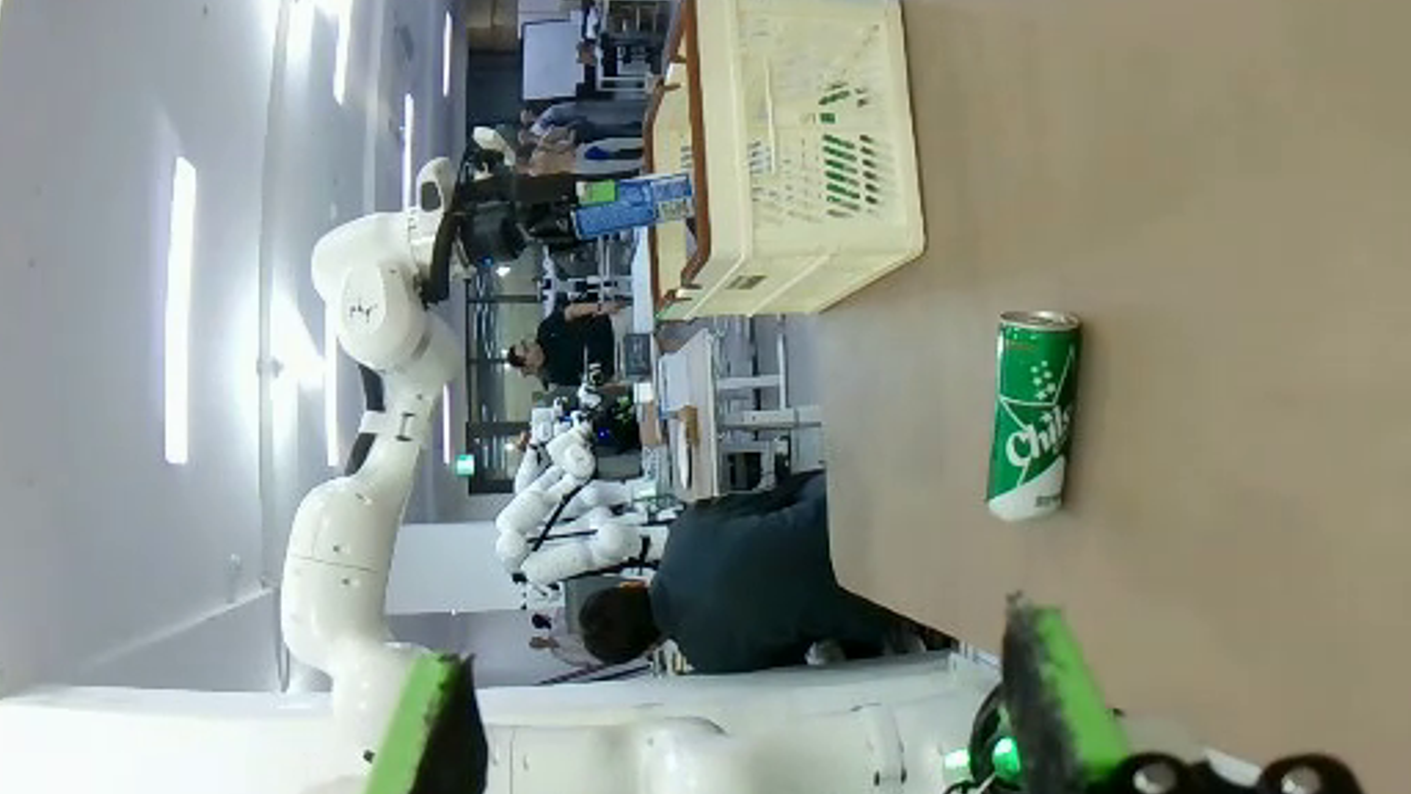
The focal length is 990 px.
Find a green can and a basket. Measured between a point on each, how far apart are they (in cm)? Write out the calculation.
Green can: pixel (1037, 343), depth ≈ 60.8 cm
Basket: pixel (781, 106), depth ≈ 85.2 cm
Offset in the image plane ≈ 26.5 cm
Depth offset = 85.2 - 60.8 = 24.4 cm
Distance = sqrt(offset in the image plane^2 + depth offset^2) = sqrt(26.5^2 + 24.4^2) = 36.0 cm
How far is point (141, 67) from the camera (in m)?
2.608
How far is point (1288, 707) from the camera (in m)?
0.423
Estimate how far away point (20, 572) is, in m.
1.950
